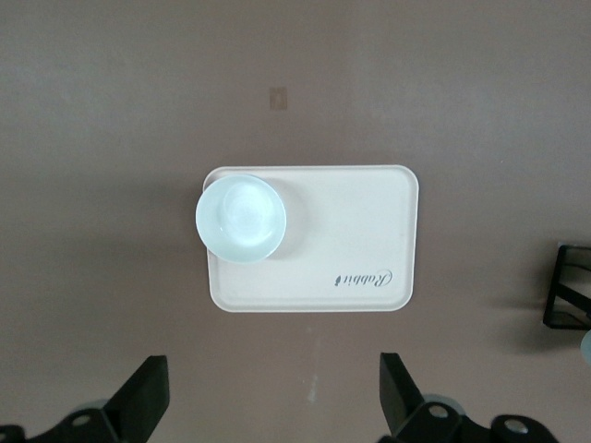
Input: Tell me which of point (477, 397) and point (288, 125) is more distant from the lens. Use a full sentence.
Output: Between point (477, 397) and point (288, 125), the greater distance from the camera belongs to point (477, 397).
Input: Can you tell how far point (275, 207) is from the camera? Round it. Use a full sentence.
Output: The estimated depth of point (275, 207) from the camera is 50 cm.
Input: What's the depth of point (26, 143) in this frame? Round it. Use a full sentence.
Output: The distance between the lens and point (26, 143) is 51 cm.
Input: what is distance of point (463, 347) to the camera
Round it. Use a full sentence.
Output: In camera coordinates, point (463, 347) has a depth of 57 cm.
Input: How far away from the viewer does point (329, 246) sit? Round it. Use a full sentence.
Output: The distance from the camera to point (329, 246) is 53 cm.
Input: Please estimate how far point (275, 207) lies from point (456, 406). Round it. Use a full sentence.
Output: The distance from point (275, 207) to point (456, 406) is 45 cm.
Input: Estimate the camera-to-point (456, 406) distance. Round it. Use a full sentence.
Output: The camera sees point (456, 406) at a depth of 59 cm.
